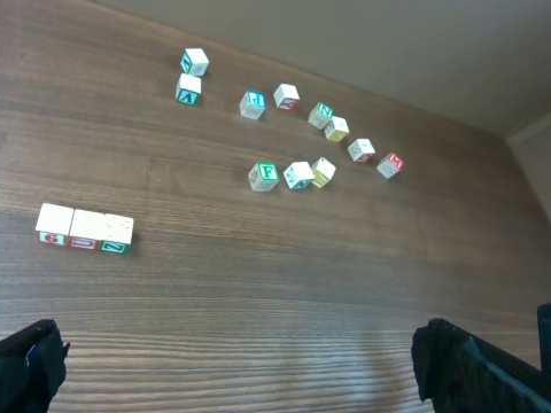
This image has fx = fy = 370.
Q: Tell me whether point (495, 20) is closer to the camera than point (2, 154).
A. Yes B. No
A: B
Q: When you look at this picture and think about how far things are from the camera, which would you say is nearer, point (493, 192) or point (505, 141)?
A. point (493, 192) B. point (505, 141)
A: A
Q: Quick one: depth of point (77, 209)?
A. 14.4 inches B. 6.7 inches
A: A
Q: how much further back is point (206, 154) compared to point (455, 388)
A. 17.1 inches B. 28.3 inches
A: A
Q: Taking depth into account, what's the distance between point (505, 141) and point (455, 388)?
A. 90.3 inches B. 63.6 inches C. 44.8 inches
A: C
